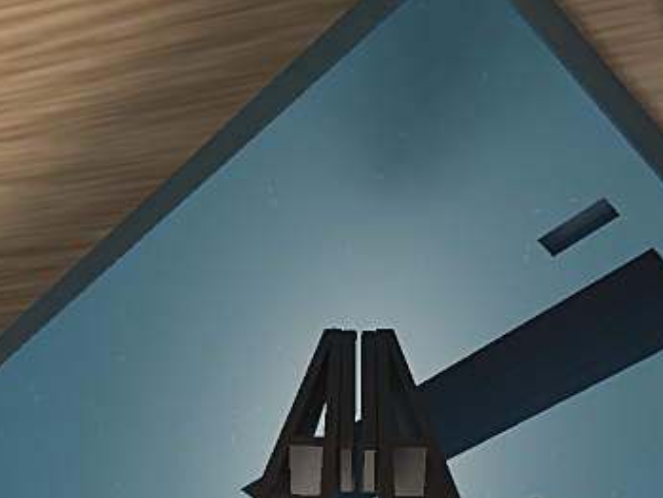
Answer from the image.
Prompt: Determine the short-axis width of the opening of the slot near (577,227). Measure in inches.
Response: 0.2

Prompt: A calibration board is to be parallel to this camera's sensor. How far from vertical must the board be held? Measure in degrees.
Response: 54

